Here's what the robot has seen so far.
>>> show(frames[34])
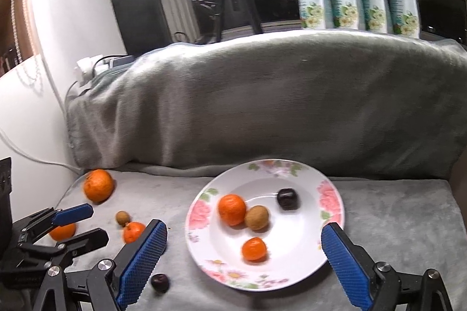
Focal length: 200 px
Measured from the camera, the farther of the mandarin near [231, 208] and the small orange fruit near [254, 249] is the mandarin.
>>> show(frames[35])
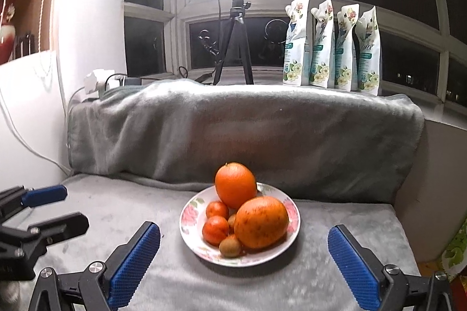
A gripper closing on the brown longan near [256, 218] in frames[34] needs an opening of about 1.1 inches.
